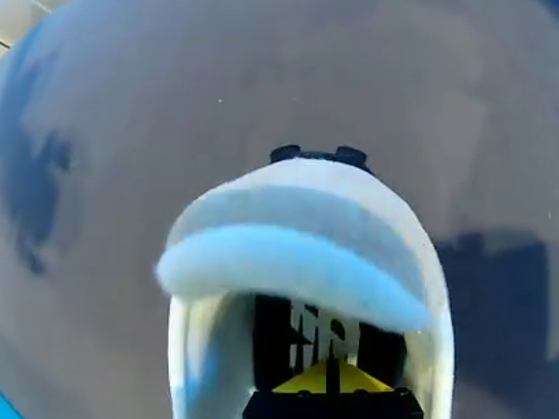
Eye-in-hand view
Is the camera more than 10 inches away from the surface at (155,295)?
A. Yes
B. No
B
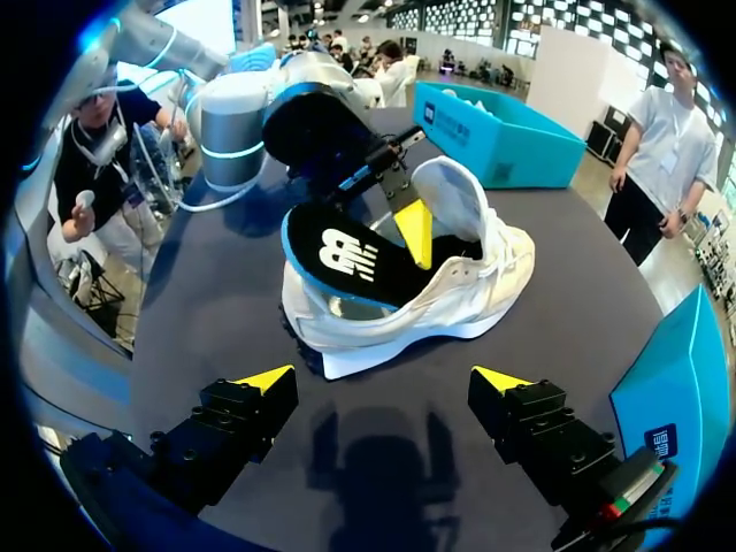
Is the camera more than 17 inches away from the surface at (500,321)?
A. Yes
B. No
B
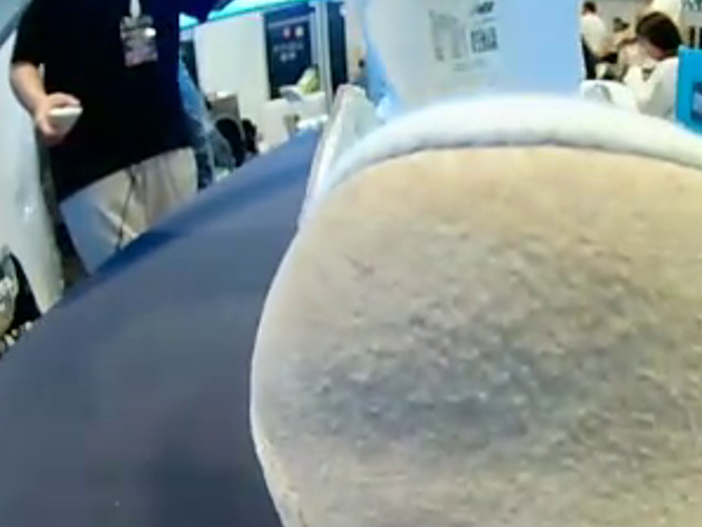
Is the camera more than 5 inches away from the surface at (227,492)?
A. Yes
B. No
A
